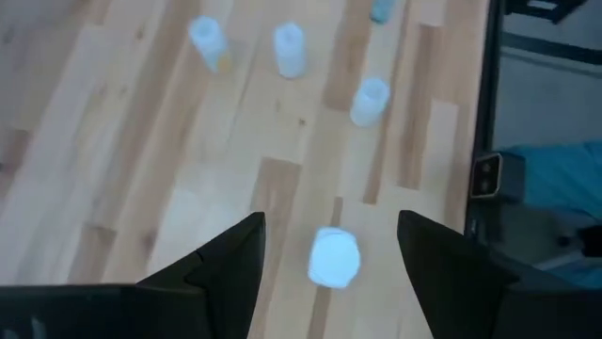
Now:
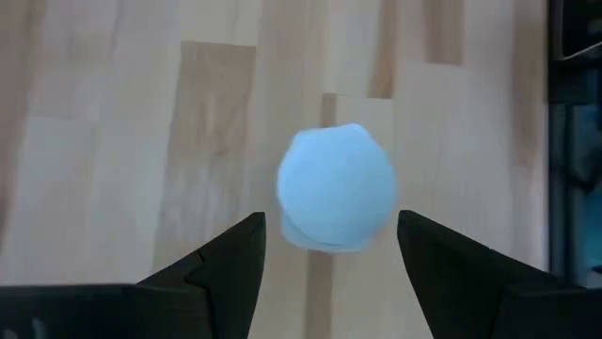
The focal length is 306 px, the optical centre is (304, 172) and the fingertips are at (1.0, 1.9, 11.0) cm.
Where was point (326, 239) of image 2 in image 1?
[329, 281]
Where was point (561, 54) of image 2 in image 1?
[471, 193]
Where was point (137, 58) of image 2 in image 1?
[237, 163]
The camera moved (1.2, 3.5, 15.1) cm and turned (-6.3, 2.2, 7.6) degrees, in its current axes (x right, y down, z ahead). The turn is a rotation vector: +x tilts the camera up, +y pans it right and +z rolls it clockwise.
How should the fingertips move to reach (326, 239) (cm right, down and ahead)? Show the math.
Match in image 1: (329, 281)
Lens distortion: small
With the camera's turn undone = (329, 281) rotated by (6.3, -2.2, -7.6) degrees = (328, 241)
Parallax in x = 328 - 326 = 2 px, too small to triangulate
Depth ~ 10.3 cm
Right of the camera = (x - centre x) * depth / focal length = (326 - 304) * 10.3 / 306 = 0.7 cm
Down from the camera = (y - centre y) * depth / focal length = (239 - 172) * 10.3 / 306 = 2.3 cm
Offset = (right, down, depth) - fingertips = (0.7, 2.3, 10.3) - (1.0, 1.9, 11.0) = (-0.3, 0.4, -0.7) cm
Between the fingers? yes
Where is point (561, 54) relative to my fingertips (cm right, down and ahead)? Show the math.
Match in image 1: (471, 193)
Lens distortion: small
With the camera's turn undone = (471, 193) rotated by (6.3, -2.2, -7.6) degrees = (456, 138)
Parallax in x = 456 - 561 = -105 px
Pixels from centre = 456 - 304 = 152 px
Depth = (focal length * move right - pixels from centre * move ahead) / parallax = (306 * 1.2 - 152 * 15.1) / (-105) = (367.2 - 2295.2) / (-105) = -1928 / (-105) = 18.4 cm
Right of the camera ~ 15.7 cm
Down from the camera ~ -7.2 cm
Offset = (right, down, depth) - fingertips = (15.7, -7.2, 18.4) - (1.0, 1.9, 11.0) = (14.7, -9.1, 7.4) cm
Between the fingers? no
